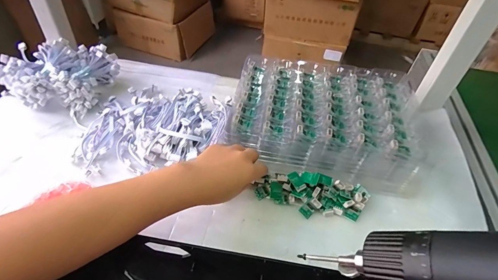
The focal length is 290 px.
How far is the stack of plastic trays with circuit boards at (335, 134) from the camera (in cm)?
46.4
